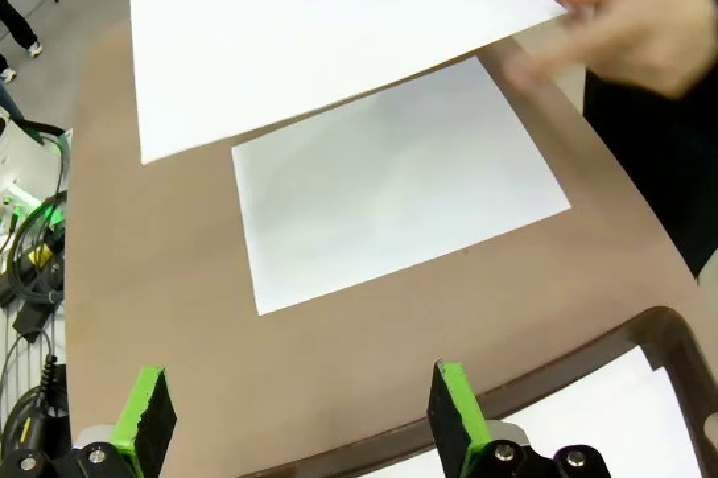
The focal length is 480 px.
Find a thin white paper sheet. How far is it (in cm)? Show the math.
Position in the image: (423, 169)
Edge pixels: (244, 234), (526, 131)
Apparent span = sqrt((526 - 244)**2 + (234 - 131)**2) = 300 px
Real span ~ 29.8 cm
Distance from the camera = focal length * real span / apparent span = 480 * 29.8 / 300 = 47.7 cm
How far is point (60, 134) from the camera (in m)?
0.909
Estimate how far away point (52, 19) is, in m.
3.487
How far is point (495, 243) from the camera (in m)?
0.385
